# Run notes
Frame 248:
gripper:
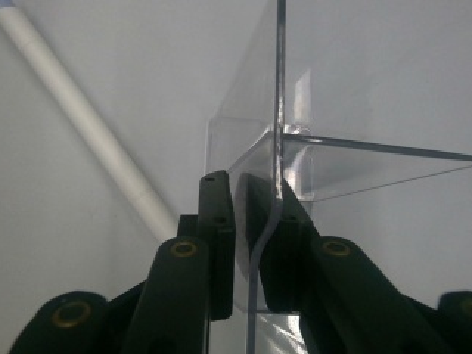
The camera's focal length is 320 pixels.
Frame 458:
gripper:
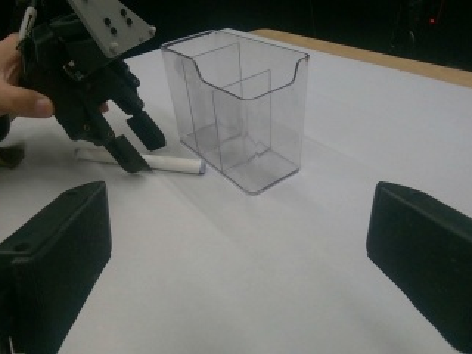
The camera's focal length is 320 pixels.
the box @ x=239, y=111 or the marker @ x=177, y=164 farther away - the marker
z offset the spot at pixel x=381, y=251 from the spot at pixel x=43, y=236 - 0.034 m
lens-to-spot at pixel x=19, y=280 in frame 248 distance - 0.136 m
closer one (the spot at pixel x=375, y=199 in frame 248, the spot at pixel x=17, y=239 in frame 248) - the spot at pixel x=17, y=239 in frame 248
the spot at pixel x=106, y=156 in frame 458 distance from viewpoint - 0.313 m
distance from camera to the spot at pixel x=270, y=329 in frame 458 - 0.182 m
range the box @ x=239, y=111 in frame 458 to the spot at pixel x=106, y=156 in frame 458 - 0.162 m
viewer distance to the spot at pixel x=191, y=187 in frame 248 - 0.166 m
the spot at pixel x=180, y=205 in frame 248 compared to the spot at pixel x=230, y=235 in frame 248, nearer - the spot at pixel x=230, y=235 in frame 248
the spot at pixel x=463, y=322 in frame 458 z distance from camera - 0.072 m
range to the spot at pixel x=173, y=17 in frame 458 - 0.912 m
